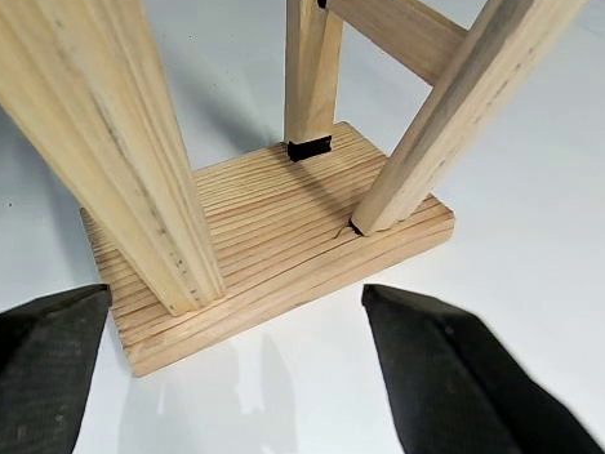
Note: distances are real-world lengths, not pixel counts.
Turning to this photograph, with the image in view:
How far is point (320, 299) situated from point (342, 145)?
13.2 cm

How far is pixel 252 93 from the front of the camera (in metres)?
0.43

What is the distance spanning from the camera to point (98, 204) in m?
0.12

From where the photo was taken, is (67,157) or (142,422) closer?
(67,157)

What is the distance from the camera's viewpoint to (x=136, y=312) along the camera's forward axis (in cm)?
21.2

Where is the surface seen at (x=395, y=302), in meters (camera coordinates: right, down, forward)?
(0.021, 0.017, 0.090)

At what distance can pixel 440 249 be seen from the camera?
0.961ft

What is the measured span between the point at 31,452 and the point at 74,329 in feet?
0.08

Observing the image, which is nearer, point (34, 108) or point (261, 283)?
point (34, 108)

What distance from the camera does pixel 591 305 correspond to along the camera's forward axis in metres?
0.27

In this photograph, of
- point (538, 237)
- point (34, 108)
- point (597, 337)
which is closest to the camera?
point (34, 108)

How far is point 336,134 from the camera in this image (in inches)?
13.11

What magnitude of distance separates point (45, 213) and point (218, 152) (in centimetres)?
15.5

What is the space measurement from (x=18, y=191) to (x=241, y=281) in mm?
228

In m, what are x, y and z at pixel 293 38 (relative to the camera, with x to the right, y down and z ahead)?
(-0.007, -0.113, 0.252)

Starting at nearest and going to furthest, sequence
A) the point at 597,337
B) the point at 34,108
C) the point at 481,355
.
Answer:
1. the point at 481,355
2. the point at 34,108
3. the point at 597,337

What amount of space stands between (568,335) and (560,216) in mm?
106

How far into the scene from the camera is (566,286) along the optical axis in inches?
10.90

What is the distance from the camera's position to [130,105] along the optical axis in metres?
0.10

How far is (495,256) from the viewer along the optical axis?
0.29m

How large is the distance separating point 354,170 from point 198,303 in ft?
0.52

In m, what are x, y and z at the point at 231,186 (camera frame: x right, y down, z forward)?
(-0.053, -0.030, 0.289)

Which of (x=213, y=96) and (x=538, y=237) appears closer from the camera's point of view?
(x=538, y=237)
